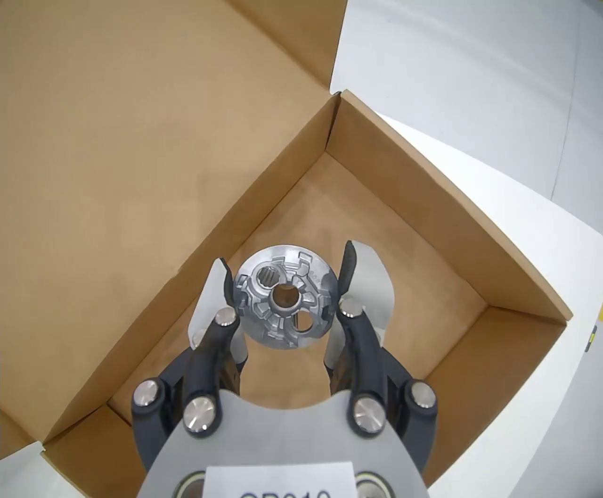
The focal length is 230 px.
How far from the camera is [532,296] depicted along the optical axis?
0.464 feet

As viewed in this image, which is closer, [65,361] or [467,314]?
[65,361]

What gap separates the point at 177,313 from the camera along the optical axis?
0.598 feet

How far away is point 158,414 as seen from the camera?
6.0 cm

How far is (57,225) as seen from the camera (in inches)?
4.92

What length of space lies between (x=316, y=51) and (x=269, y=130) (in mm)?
46

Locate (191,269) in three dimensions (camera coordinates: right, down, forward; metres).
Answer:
(-0.066, 0.018, 0.145)

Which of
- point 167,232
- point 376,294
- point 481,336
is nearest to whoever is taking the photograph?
point 376,294

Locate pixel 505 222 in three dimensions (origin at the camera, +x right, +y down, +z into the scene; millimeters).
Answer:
(192, -17, 194)

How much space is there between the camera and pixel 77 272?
128mm

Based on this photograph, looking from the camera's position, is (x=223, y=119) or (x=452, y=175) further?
(x=452, y=175)

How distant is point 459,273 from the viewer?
0.190 metres

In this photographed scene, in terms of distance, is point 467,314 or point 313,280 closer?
point 313,280

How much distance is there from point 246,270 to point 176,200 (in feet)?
0.192

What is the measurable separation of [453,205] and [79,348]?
0.248 meters

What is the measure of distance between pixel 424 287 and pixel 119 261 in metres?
0.223

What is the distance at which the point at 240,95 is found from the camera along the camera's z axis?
12.4cm

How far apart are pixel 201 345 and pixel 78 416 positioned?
188 millimetres

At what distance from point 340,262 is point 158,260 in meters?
0.133

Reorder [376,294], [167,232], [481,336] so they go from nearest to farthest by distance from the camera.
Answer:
[376,294], [167,232], [481,336]

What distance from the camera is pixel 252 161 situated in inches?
5.05

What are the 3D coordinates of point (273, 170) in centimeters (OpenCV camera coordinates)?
(-1.3, -4.3, 13.8)

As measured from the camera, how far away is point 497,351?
6.40 inches
